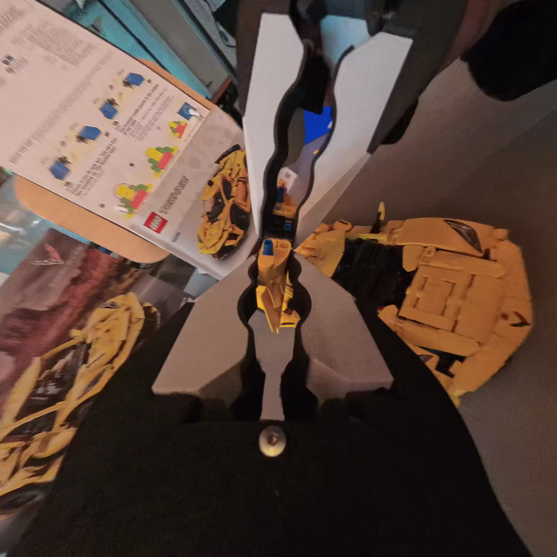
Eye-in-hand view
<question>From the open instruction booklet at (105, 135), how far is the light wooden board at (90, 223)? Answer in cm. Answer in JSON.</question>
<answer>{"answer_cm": 15.2}</answer>
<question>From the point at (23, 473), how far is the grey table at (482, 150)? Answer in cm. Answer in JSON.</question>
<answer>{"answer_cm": 65.1}</answer>
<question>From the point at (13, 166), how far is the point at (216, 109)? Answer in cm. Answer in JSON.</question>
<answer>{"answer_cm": 31.9}</answer>
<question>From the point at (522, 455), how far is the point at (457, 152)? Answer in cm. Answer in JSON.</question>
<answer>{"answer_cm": 26.8}</answer>
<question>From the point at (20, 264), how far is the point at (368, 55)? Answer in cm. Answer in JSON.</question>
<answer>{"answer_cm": 45.4}</answer>
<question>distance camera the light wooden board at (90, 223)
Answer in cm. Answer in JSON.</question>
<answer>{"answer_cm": 36.9}</answer>
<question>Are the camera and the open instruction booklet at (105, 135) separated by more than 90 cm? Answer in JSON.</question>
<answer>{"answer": false}</answer>
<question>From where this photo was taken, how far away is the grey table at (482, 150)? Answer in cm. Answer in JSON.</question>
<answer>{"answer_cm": 23.2}</answer>
